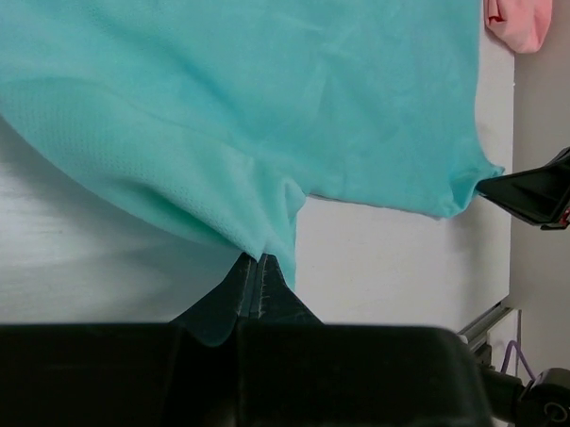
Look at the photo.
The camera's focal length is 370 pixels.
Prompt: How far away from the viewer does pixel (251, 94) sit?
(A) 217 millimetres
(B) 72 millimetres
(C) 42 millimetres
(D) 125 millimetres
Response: (A)

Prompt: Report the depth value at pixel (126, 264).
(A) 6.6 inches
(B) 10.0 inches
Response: (A)

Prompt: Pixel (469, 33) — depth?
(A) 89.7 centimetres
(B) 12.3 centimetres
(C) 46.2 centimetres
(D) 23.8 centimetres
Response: (C)

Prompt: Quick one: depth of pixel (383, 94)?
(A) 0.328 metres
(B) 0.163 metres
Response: (A)

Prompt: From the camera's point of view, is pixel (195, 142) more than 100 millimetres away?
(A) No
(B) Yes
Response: (B)

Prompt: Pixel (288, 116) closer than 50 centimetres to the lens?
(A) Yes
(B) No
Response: (A)

